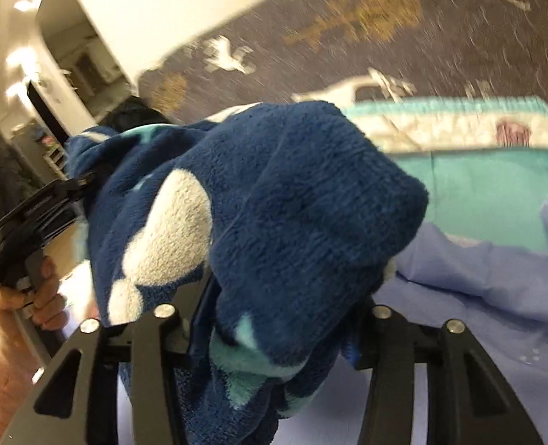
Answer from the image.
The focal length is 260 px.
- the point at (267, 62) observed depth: 77.1cm
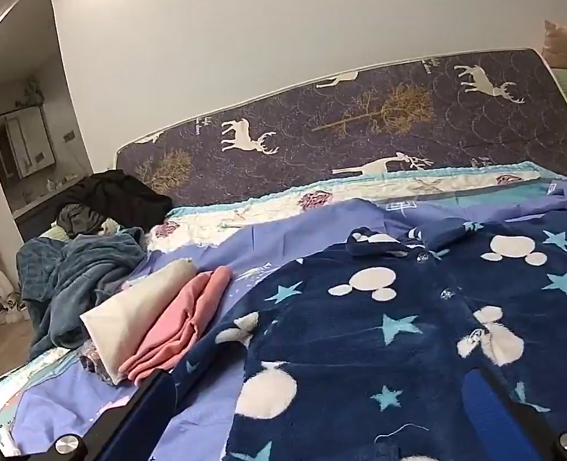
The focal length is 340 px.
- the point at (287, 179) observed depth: 116.7cm
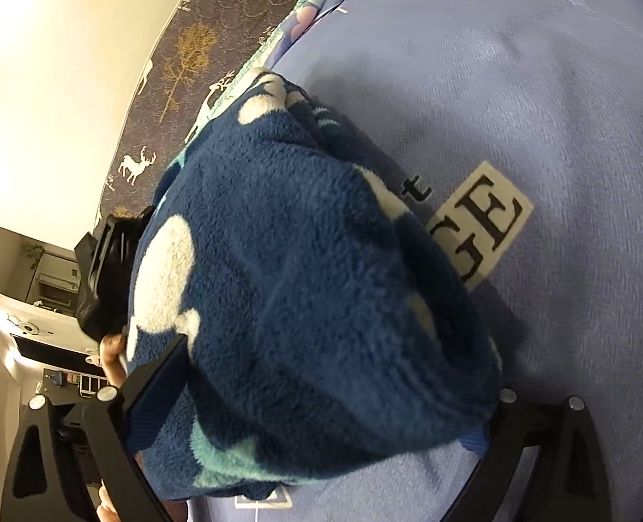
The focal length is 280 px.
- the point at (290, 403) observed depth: 8.0cm
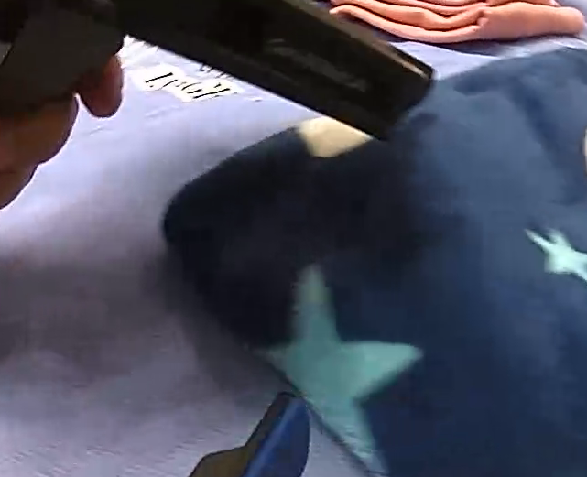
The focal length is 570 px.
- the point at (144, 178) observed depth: 24.3cm
